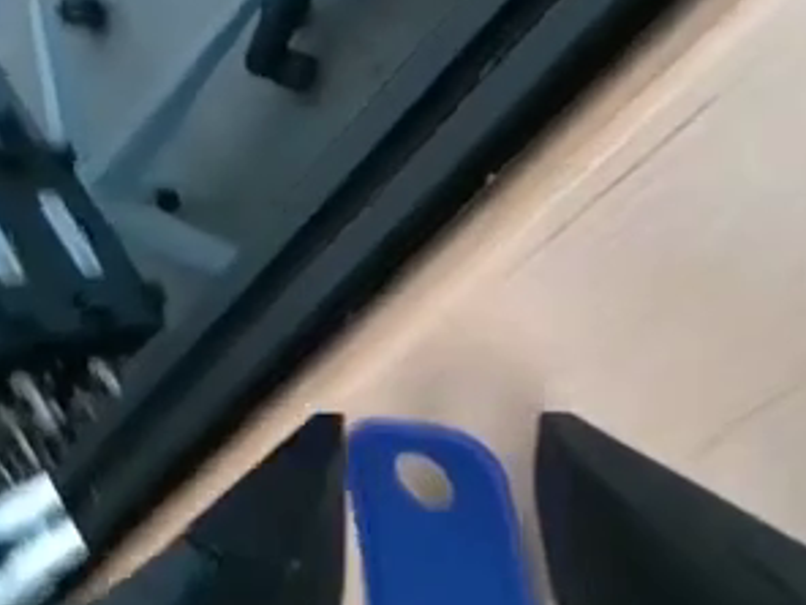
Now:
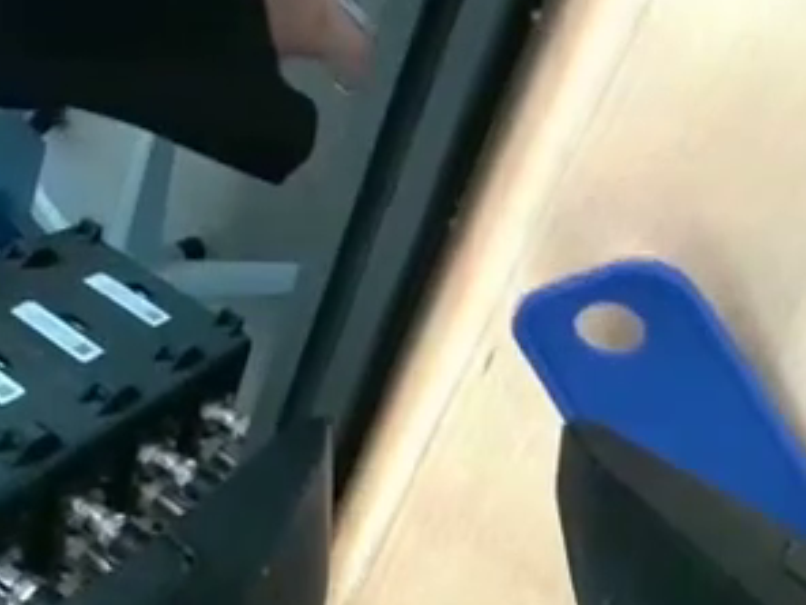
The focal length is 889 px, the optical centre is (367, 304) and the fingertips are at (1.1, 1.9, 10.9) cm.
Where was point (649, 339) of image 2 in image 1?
[454, 503]
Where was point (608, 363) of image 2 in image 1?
[415, 511]
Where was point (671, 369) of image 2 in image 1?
[462, 537]
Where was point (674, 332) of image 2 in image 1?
[475, 506]
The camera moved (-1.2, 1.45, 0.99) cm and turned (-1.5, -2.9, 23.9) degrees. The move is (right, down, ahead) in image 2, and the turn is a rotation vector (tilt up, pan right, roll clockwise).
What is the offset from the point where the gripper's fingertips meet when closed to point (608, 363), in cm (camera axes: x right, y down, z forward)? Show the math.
Same point in image 1: (415, 511)
Lens distortion: small
Corrected for the turn = (415, 511) rotated by (1.5, 2.9, -23.9) degrees = (534, 442)
Disparity in y = 442 - 363 = 79 px
Pixels from centre = 442 - 304 = 138 px
Depth = (focal length * move down - pixels from centre * move ahead) / disparity = (889 * 1.45 - 138 * 0.99) / 79 = (1289.05 - 136.62) / 79 = 1152.43 / 79 = 14.6 cm
Right of the camera = (x - centre x) * depth / focal length = (608 - 367) * 14.6 / 889 = 4.0 cm
Down from the camera = (y - centre y) * depth / focal length = (363 - 304) * 14.6 / 889 = 1.0 cm
Offset = (right, down, depth) - fingertips = (4.0, 1.0, 14.6) - (1.1, 1.9, 10.9) = (2.9, -0.9, 3.7) cm
Between the fingers? no
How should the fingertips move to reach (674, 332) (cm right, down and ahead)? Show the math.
Same point in image 1: (475, 506)
Lens distortion: small
Corrected for the turn = (475, 506) rotated by (1.5, 2.9, -23.9) degrees = (587, 414)
Disparity in x = 587 - 674 = -87 px
Pixels from centre = 587 - 367 = 220 px
Depth = (focal length * move right - pixels from centre * move ahead) / disparity = (889 * (-1.2) - 220 * 0.99) / (-87) = (-1066.8 - 217.8) / (-87) = -1284.6 / (-87) = 14.8 cm
Right of the camera = (x - centre x) * depth / focal length = (674 - 367) * 14.8 / 889 = 5.1 cm
Down from the camera = (y - centre y) * depth / focal length = (332 - 304) * 14.8 / 889 = 0.5 cm
Offset = (right, down, depth) - fingertips = (5.1, 0.5, 14.8) - (1.1, 1.9, 10.9) = (4.0, -1.4, 3.9) cm
Between the fingers? no
